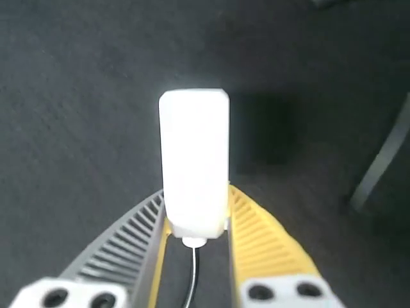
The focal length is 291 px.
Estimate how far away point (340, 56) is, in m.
0.12
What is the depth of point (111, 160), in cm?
14.4
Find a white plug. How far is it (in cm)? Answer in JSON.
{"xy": [193, 155], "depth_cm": 9.5}
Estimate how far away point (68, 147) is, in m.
0.15
